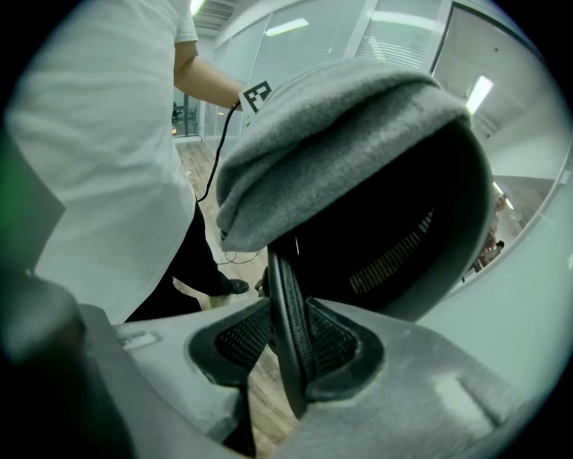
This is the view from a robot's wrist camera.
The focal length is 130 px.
depth check: the spot at pixel (217, 143) beyond the spot at pixel (200, 293)?

Yes.

Give the depth of the spot at pixel (283, 263) relative to the camera. Measure in meters. Just the number.

0.12

need distance the spot at pixel (200, 293) to the spot at pixel (283, 263)
Measure in meters. Just the number.

1.24

In this picture, how far from the camera is the spot at pixel (214, 215) (meters)? Just the number.

1.52

From the spot at pixel (214, 215), how far is the spot at pixel (217, 143) (meters)? Just the number.

2.01

